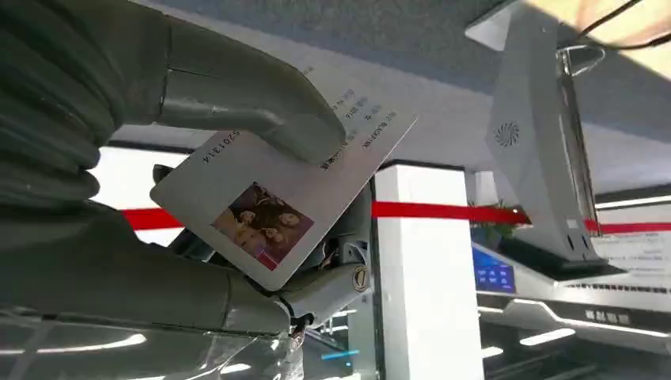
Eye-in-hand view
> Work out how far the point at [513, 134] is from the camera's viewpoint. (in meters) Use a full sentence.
Along the camera's viewing axis, the point at [513, 134] is 1.27 m out.
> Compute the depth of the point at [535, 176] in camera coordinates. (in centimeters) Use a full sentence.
From the lens, the point at [535, 176] is about 118 cm away.
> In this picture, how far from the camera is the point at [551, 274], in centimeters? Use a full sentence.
The depth of the point at [551, 274] is 99 cm.
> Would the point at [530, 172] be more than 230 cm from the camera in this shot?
no
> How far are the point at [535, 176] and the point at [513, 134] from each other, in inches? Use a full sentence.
The real-world distance between the point at [535, 176] and the point at [513, 134] is approximately 7 in.
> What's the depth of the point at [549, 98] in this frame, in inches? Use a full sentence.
Seen from the camera, the point at [549, 98] lies at a depth of 49 in.
